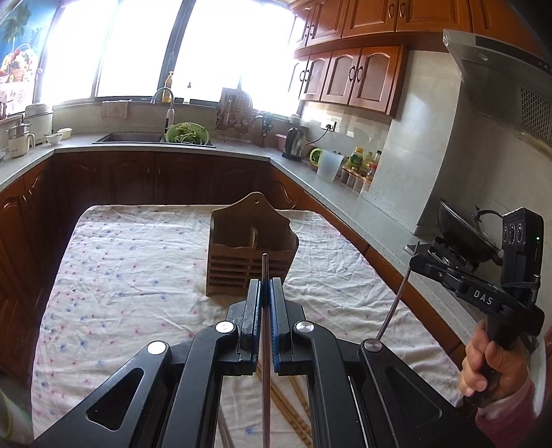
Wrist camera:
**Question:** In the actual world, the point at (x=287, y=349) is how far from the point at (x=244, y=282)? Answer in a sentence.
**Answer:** As the crow flies, the point at (x=287, y=349) to the point at (x=244, y=282) is 12.9 in.

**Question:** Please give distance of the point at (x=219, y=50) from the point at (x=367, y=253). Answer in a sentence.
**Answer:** Going straight from the point at (x=219, y=50) to the point at (x=367, y=253) covers 76.9 in.

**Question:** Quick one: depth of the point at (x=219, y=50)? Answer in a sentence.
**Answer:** The z-distance from the camera to the point at (x=219, y=50) is 57.4 in.

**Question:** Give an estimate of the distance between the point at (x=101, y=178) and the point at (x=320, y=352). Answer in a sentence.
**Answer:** The point at (x=101, y=178) and the point at (x=320, y=352) sit about 56.6 in from each other.

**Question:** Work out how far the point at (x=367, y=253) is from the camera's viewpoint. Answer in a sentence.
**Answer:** Relative to the camera, the point at (x=367, y=253) sits at a depth of 28.0 in.

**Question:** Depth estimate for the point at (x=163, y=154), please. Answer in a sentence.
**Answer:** Relative to the camera, the point at (x=163, y=154) sits at a depth of 43.8 in.

